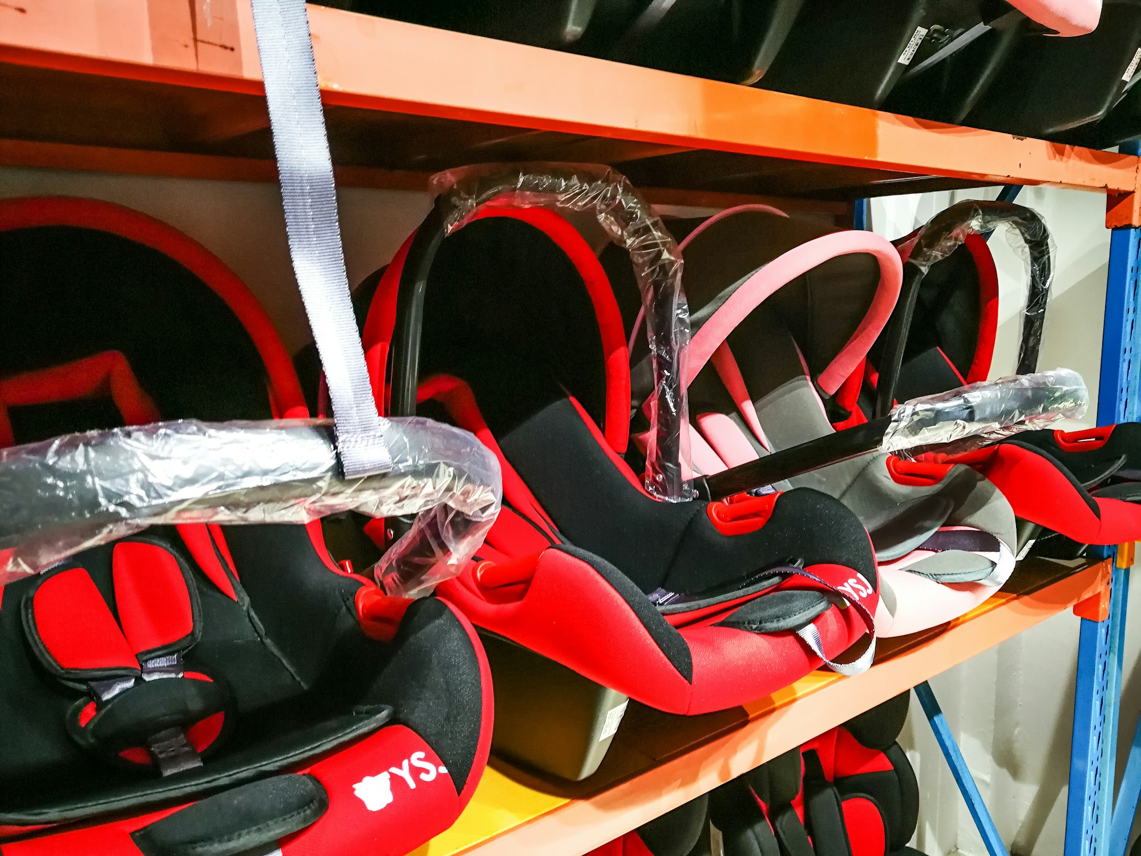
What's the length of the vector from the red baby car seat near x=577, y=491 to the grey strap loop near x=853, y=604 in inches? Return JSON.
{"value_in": 13.3}
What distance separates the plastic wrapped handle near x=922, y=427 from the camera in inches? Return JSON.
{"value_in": 39.1}
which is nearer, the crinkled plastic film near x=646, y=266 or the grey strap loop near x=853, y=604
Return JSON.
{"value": "grey strap loop"}
